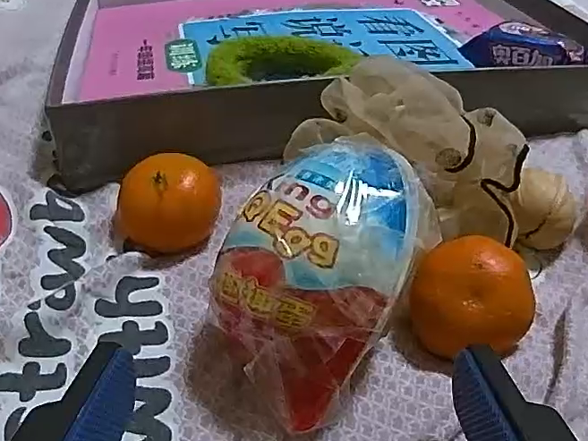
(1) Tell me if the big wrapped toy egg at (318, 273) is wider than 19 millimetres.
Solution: Yep.
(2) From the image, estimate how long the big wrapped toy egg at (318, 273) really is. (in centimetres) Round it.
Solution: 7 centimetres.
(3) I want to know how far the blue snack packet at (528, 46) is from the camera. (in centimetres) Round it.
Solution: 26 centimetres.
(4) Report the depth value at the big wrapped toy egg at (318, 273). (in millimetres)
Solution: 128 millimetres.
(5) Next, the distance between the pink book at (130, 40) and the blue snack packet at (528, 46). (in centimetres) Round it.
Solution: 23 centimetres.
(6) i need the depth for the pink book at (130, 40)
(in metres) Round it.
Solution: 0.32 metres.
